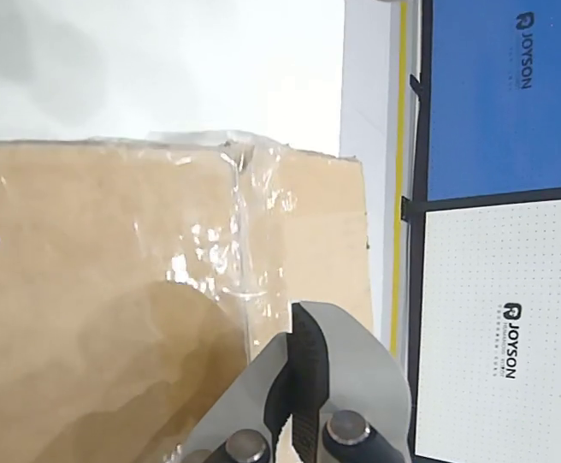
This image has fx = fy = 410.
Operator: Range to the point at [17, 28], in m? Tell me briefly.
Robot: Looking through the camera, the point at [17, 28] is about 0.260m away.
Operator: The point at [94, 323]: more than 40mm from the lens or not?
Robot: yes
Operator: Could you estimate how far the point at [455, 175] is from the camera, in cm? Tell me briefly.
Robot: From where the picture was taken, the point at [455, 175] is about 236.8cm away.
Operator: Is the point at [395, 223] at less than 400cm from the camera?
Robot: yes
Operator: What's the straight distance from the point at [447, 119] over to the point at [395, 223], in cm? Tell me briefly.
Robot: The distance separating the point at [447, 119] and the point at [395, 223] is roughly 67.4cm.
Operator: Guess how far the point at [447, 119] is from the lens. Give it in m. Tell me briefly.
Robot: In this image, the depth of the point at [447, 119] is roughly 2.447m.
